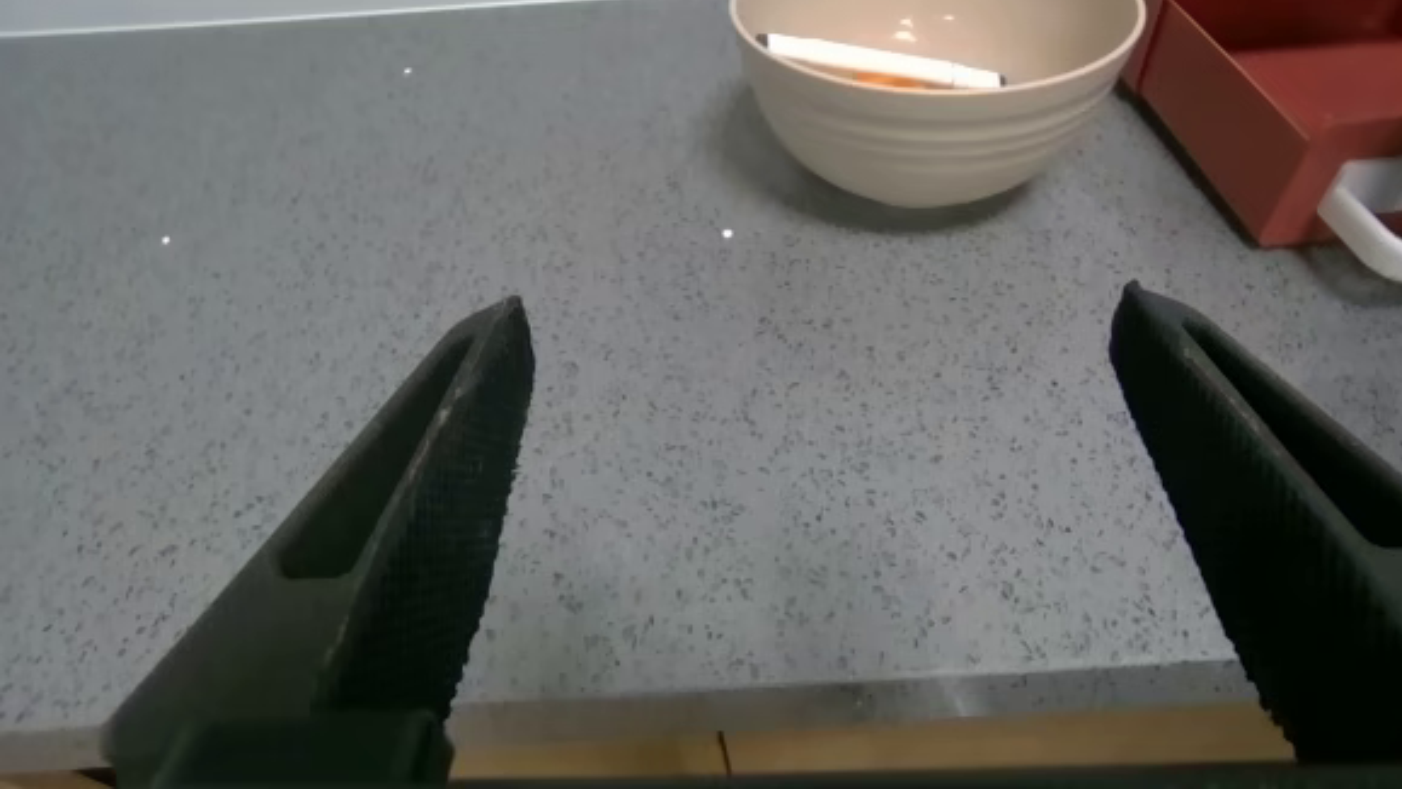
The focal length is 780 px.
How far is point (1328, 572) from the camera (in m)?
0.075
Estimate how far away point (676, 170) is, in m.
0.454
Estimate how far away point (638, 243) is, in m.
0.408
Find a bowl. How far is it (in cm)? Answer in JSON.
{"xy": [998, 1], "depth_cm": 44.4}
